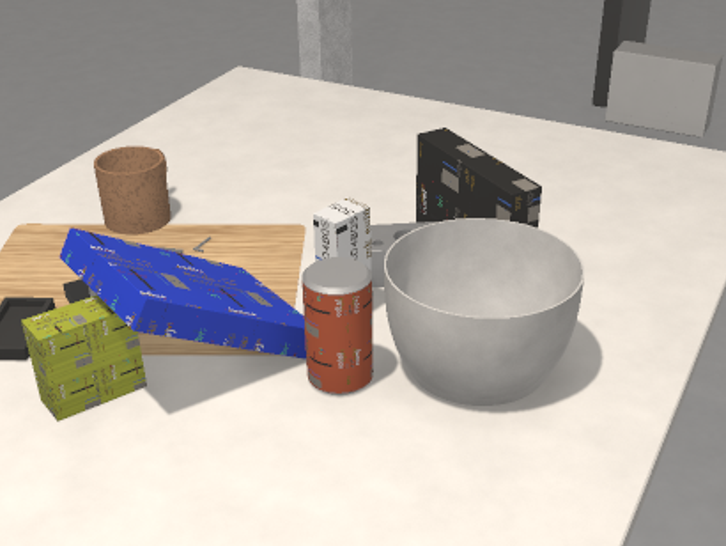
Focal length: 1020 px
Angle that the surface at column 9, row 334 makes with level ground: 0 degrees
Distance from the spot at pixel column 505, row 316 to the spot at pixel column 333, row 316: 9in
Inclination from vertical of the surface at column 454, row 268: 9 degrees
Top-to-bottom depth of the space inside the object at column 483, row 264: 4in
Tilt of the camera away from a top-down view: 60 degrees
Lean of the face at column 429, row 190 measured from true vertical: 0 degrees
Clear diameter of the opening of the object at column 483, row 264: 7in
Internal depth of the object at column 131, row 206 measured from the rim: 3in
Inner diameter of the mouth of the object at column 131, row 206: 3in
